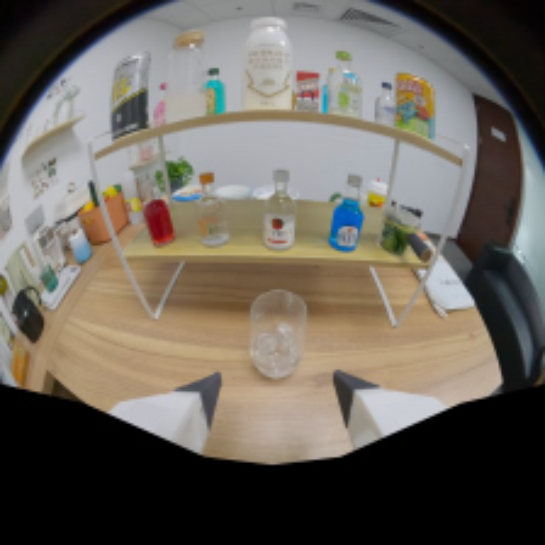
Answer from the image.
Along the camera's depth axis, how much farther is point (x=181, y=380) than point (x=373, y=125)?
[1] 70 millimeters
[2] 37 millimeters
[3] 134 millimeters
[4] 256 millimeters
3
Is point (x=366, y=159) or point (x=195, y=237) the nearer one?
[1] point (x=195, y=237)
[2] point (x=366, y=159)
1
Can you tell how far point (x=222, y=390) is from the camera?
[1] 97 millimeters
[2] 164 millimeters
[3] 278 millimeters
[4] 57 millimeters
3
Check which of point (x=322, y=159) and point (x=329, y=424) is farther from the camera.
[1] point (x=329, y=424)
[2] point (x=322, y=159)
2
